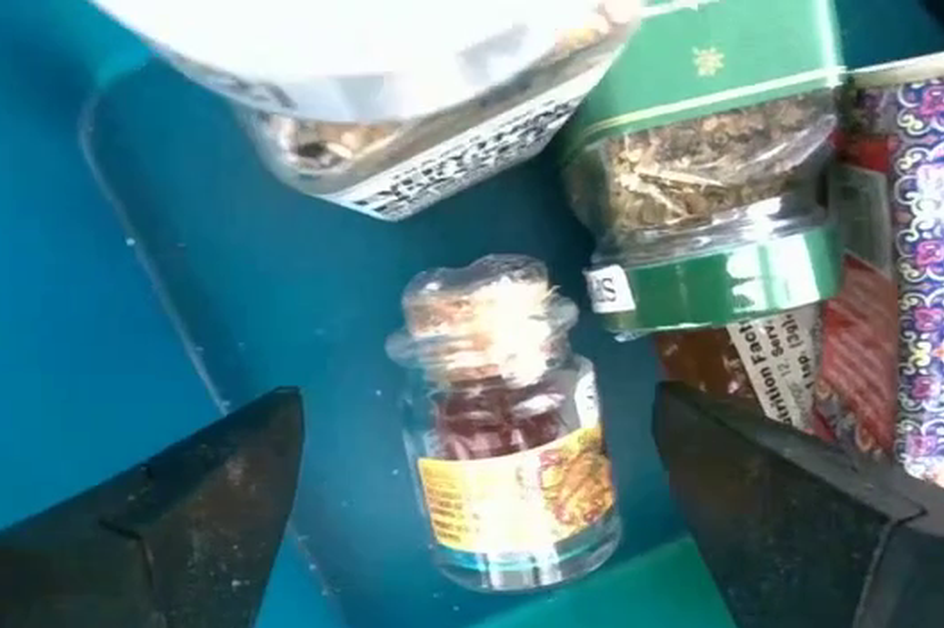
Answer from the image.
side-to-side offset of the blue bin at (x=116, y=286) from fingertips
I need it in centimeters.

left: 8.4 cm

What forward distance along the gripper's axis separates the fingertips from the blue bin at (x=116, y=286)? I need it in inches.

around 1.2 in

